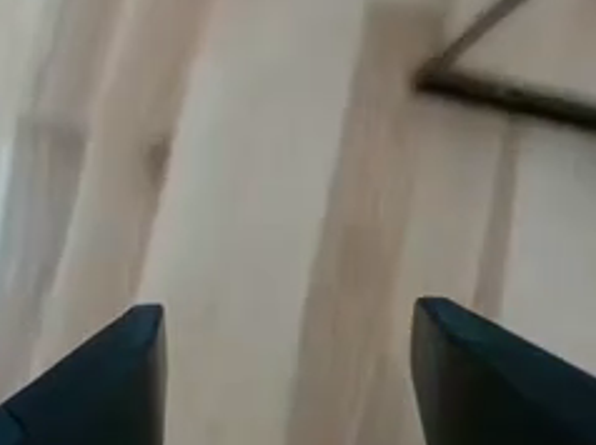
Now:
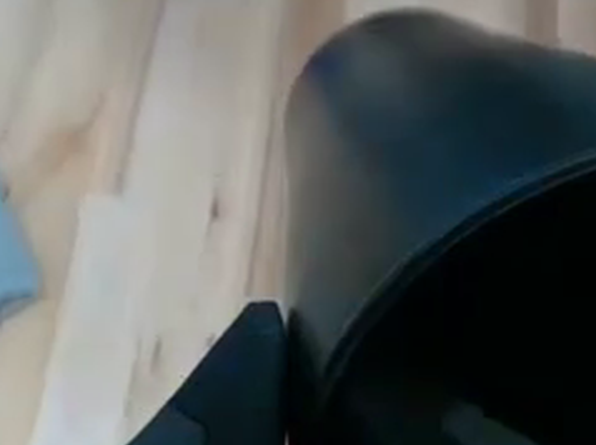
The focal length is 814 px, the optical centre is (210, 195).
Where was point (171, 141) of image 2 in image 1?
out of view
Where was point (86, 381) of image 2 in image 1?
out of view
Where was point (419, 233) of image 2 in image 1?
moved
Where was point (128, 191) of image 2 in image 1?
out of view
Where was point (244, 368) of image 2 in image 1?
on the gripper
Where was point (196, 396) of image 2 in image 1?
on the gripper
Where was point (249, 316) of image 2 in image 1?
on the gripper
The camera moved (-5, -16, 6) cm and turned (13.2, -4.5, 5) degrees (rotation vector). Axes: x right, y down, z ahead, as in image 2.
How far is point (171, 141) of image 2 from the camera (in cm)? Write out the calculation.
Match in image 1: out of view, so can't triangulate
Estimated depth ~ 47.2 cm
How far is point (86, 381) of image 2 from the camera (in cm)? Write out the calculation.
Match in image 1: out of view, so can't triangulate
Estimated depth ~ 42.3 cm
